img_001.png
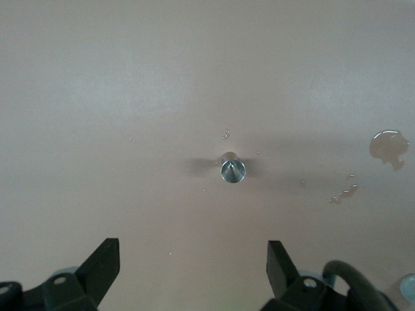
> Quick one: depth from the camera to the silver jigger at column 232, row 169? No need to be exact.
It's 20 inches away.
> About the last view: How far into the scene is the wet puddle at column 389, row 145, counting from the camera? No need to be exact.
The wet puddle at column 389, row 145 sits about 24 inches away.
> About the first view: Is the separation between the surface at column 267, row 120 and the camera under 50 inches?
yes
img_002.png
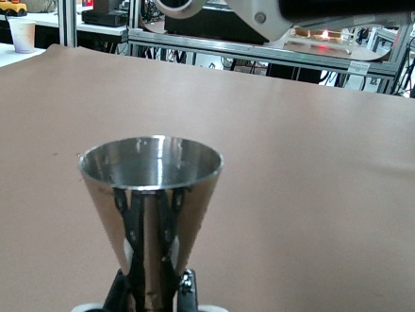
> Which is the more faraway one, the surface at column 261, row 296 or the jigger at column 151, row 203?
It would be the surface at column 261, row 296.
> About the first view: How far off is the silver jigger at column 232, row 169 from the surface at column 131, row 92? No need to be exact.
That's roughly 12 inches.
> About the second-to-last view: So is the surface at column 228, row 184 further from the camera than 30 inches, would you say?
no
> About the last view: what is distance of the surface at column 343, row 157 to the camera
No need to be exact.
Depth: 24 inches.
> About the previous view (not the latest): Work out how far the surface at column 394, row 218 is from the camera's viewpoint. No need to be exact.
25 inches.
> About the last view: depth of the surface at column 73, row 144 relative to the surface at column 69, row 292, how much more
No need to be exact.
Around 9 inches, I think.
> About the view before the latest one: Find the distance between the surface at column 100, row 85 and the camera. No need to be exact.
Roughly 23 inches.
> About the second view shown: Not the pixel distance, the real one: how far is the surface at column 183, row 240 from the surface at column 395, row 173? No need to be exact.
About 22 inches apart.
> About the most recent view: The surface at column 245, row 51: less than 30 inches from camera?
no
